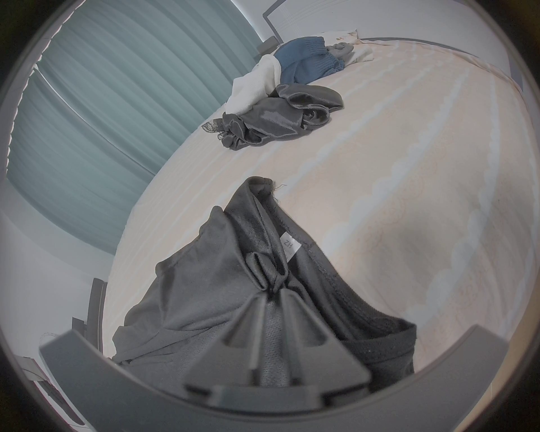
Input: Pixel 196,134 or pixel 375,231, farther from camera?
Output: Pixel 196,134.
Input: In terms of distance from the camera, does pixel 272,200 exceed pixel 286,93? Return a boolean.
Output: False
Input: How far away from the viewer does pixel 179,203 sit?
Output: 30.6 centimeters.
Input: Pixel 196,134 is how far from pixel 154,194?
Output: 43.2 centimeters.
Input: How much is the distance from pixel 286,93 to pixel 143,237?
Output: 54.1 centimeters.
